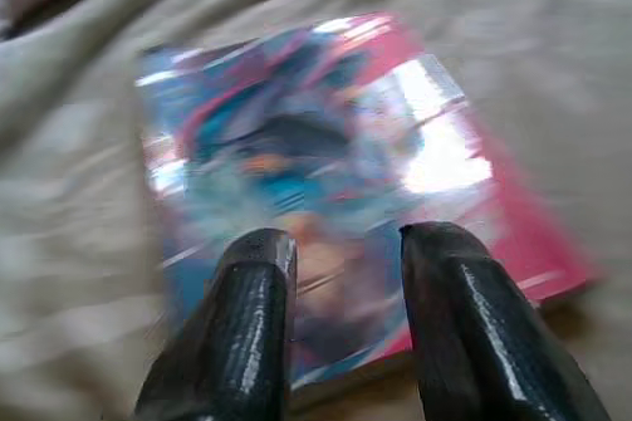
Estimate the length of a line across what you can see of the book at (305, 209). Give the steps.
Real size ≈ 15.7 cm
Endpoints: (162, 232), (517, 176)
Size in pixels = sqrt((517 - 162)^2 + (232 - 176)^2) = 359 px
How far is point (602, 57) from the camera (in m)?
0.27
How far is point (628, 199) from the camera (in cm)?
20.9
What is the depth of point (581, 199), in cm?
21.1
